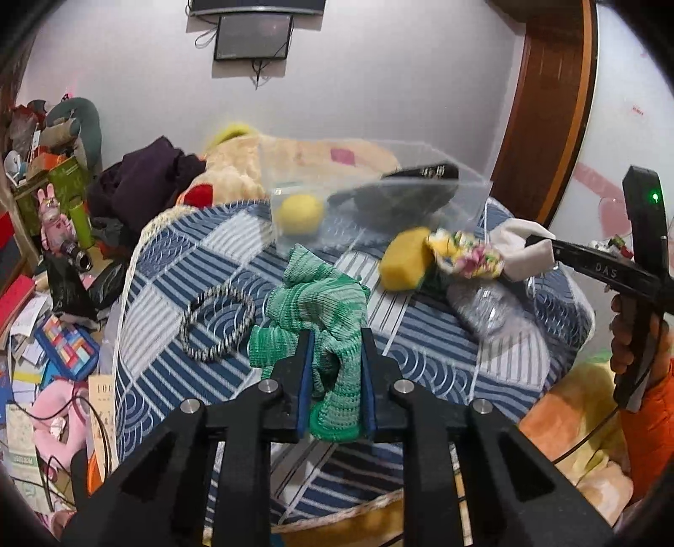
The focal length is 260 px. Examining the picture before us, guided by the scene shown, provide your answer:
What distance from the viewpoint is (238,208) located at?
315mm

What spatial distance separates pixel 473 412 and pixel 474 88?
90.20 inches

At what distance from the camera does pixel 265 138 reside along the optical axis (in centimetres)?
73.3

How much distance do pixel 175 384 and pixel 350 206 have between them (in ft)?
0.680

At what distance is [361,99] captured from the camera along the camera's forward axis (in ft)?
4.450

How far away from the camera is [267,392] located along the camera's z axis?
7.1 centimetres

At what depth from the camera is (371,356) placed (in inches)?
3.66

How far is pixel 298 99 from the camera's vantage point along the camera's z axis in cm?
124.9

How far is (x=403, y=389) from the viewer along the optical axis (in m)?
0.072

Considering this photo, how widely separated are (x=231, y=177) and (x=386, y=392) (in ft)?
2.167

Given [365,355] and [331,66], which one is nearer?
[365,355]

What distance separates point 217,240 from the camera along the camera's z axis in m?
0.261

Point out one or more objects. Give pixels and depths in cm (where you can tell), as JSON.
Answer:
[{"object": "blue patterned tabletop", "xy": [177, 370], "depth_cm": 15.3}, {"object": "striped ring", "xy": [217, 322]}, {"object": "green knit cloth", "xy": [320, 302], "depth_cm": 11.7}, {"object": "yellow sponge", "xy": [405, 260], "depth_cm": 20.1}]

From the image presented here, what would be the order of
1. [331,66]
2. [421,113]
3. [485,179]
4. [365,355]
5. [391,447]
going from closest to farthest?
[365,355]
[391,447]
[485,179]
[331,66]
[421,113]

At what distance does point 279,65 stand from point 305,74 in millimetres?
161

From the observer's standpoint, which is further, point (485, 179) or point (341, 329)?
point (485, 179)

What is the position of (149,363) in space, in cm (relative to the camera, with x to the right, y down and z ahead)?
(-14.5, 7.0, 15.2)

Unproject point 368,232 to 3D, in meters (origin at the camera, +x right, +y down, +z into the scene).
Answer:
(0.031, -0.041, 0.259)
